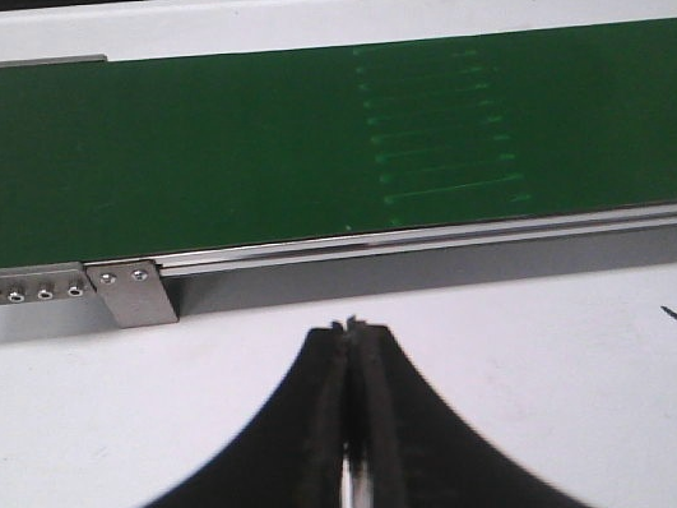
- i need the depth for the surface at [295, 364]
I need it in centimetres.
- 10.2 cm
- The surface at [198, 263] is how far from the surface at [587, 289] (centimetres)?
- 23.8 cm
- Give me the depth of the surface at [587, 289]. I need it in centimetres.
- 39.2 cm
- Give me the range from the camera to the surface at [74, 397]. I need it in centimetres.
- 35.2 cm
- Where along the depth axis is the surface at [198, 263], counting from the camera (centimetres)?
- 32.8 cm
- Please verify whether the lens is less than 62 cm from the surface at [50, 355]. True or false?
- true
